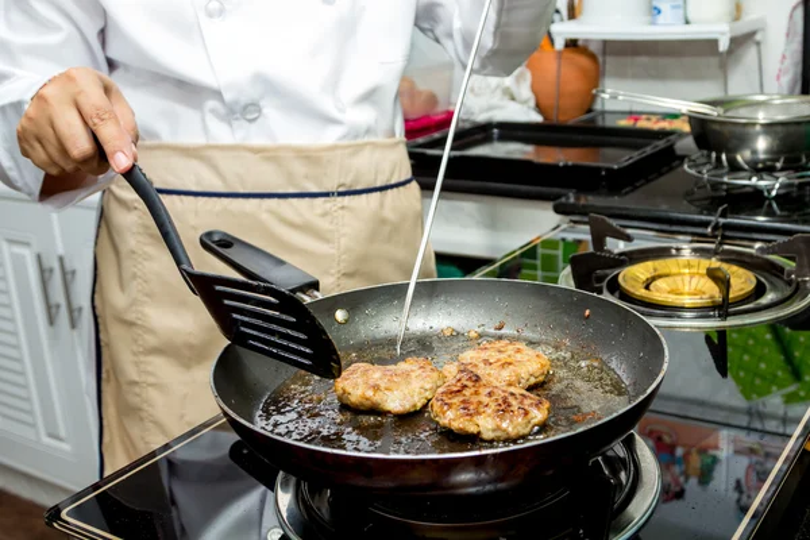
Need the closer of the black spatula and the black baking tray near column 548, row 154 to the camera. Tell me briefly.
The black spatula sits closer.
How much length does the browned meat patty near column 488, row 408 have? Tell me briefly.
Looks like 7.4 cm.
